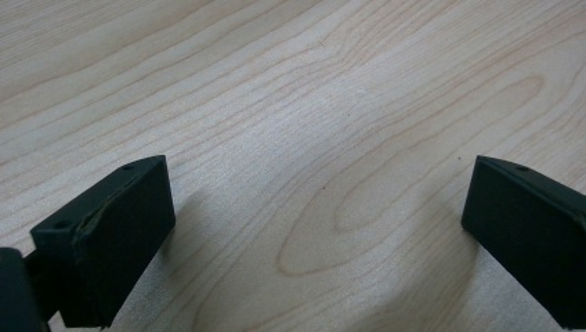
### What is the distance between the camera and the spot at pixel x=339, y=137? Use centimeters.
8.7 centimeters

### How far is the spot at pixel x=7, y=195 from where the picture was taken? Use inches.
3.1 inches

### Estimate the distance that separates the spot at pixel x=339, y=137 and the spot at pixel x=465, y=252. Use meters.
0.044 meters

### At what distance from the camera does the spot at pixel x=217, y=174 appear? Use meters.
0.082 meters

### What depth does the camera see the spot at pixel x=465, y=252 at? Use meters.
0.075 meters

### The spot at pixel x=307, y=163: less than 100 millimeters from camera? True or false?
true

